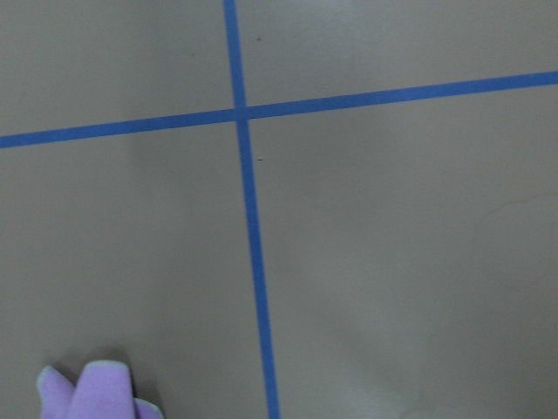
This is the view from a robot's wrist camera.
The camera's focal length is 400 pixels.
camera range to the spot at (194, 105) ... 0.331m
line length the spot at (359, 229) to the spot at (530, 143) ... 0.147m
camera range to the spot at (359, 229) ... 0.325m
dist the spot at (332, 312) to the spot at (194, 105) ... 0.204m
